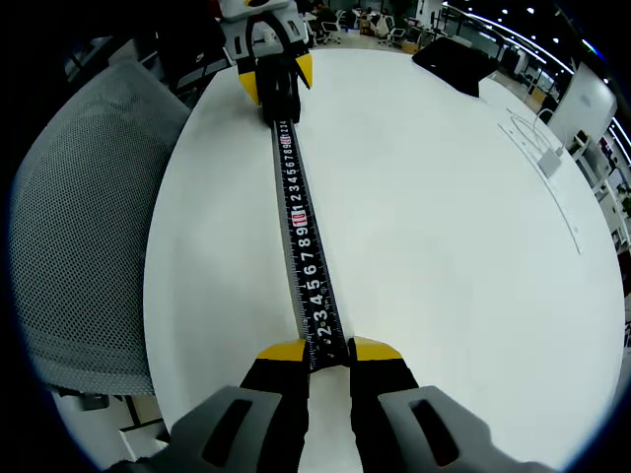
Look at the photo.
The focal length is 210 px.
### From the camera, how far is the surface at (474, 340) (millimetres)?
117 millimeters.

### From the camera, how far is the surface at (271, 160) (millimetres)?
195 millimeters.

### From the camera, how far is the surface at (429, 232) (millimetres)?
158 millimeters.

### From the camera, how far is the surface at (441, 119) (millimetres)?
238 millimeters.

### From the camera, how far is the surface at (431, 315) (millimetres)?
129 millimeters.

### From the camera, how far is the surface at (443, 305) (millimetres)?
132 millimeters.

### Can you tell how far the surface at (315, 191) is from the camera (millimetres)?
176 millimeters.

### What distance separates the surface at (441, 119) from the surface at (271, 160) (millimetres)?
254 millimeters.

